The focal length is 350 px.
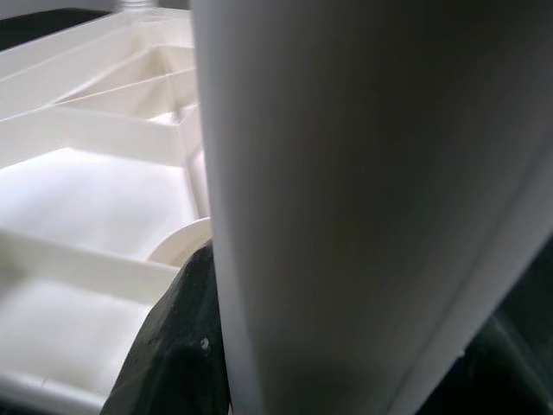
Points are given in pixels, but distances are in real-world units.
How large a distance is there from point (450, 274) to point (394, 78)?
3.5cm

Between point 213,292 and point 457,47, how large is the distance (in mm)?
54

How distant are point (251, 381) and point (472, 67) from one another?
0.061m

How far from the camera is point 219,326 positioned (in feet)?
0.201

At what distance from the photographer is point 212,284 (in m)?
0.065

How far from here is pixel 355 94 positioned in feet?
0.164

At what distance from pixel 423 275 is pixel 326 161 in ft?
0.088

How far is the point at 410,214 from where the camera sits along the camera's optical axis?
5.6 centimetres

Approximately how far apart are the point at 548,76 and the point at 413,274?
3.5 centimetres

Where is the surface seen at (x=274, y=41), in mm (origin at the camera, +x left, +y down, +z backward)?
(0, -23, -50)

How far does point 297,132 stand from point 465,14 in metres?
0.026

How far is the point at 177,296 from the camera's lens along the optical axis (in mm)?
64

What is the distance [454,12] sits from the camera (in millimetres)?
44

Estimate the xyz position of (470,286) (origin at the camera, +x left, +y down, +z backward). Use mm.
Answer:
(-35, 15, -63)

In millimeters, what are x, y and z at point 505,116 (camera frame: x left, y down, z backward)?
(-32, -12, -49)

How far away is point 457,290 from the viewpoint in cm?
6.3

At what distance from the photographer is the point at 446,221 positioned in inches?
2.21

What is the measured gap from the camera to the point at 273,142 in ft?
0.184
